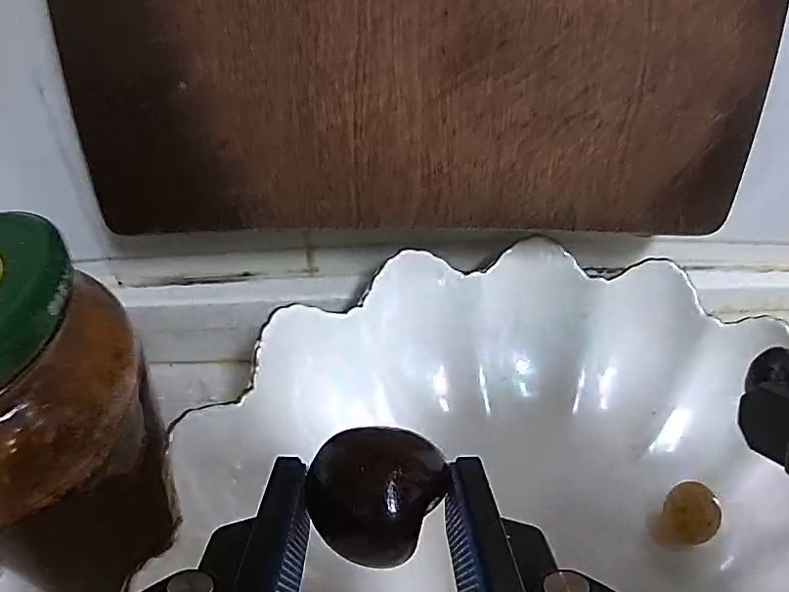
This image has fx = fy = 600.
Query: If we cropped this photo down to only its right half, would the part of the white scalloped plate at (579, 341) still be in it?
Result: yes
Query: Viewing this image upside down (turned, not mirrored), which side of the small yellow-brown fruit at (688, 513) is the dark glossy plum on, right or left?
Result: right
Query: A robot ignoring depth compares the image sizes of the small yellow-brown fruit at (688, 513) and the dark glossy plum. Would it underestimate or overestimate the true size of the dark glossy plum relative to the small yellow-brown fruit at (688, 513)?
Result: overestimate
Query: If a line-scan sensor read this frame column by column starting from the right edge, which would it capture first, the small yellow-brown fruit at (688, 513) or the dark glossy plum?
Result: the small yellow-brown fruit
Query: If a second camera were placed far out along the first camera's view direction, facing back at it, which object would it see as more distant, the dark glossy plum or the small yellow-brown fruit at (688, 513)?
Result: the dark glossy plum
